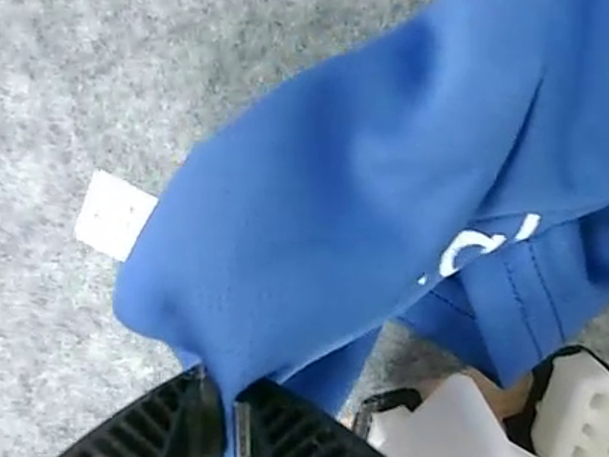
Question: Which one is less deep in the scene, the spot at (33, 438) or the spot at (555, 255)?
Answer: the spot at (555, 255)

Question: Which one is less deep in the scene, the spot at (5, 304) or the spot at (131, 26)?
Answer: the spot at (131, 26)

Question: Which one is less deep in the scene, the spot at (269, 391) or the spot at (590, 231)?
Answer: the spot at (269, 391)

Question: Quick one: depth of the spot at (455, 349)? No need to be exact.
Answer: 7 inches

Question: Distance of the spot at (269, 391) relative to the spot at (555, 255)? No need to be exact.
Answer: 3 inches

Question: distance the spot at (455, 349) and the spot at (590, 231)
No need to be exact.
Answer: 2 inches

